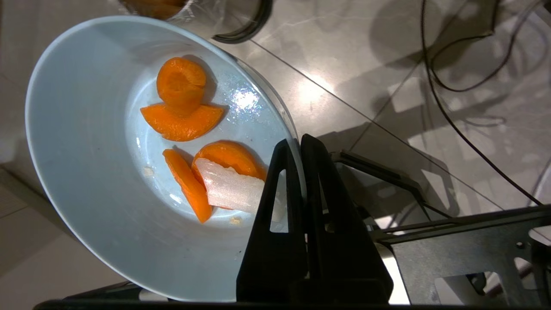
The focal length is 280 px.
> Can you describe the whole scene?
A wrist or gripper camera looks down into a light blue bowl that holds several orange pieces and a pale, whitish piece, with black gripper fingers at its rim. Around it is a shiny grey tiled floor with a thin dark cable and shadows across it. Dark metal framework is visible at the lower right.
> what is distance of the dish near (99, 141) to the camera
12.8 centimetres
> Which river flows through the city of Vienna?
The Danube
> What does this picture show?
A black gripper is at the rim of a pale blue bowl holding orange pieces and a whitish piece, above a tiled floor.
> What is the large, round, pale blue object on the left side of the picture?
A bowl
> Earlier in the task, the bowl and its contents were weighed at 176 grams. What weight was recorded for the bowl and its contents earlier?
The recorded weight was 176 grams.
